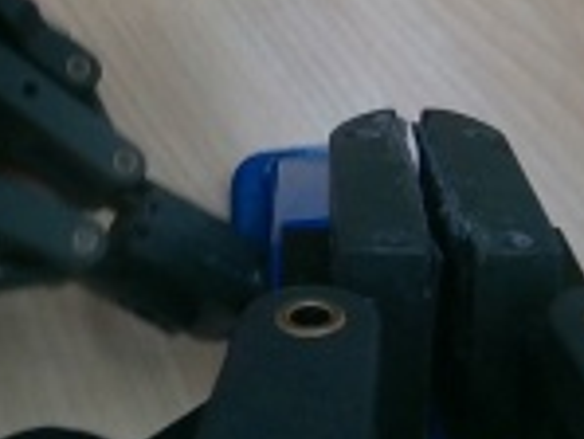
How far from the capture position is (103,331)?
217 mm

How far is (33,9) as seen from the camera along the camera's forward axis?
17.4cm

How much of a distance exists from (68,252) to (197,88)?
96 millimetres

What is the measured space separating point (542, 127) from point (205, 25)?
10.6 cm

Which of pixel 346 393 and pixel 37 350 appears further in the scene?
pixel 37 350

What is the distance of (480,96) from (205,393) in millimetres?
114

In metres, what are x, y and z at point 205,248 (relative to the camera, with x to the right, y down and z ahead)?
(-0.018, 0.006, 0.181)

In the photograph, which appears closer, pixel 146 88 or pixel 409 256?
pixel 409 256

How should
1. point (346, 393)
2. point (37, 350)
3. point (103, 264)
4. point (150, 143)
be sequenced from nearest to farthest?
point (346, 393)
point (103, 264)
point (37, 350)
point (150, 143)

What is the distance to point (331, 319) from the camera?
2.81 inches

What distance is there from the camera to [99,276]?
17.5cm

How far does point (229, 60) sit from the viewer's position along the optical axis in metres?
0.25

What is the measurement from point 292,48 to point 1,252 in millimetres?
121

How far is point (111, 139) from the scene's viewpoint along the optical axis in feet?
0.58

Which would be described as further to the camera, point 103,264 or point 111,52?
point 111,52

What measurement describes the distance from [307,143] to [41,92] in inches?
3.41

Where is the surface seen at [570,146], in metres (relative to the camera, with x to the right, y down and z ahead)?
(0.079, -0.021, 0.235)

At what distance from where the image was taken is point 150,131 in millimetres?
243

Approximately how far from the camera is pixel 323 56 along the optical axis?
0.25m

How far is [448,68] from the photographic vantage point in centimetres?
25.0

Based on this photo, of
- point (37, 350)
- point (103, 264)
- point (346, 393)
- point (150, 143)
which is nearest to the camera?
point (346, 393)

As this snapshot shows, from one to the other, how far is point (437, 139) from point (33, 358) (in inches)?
5.87

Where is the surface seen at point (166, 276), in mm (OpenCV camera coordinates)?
(-25, 11, 176)
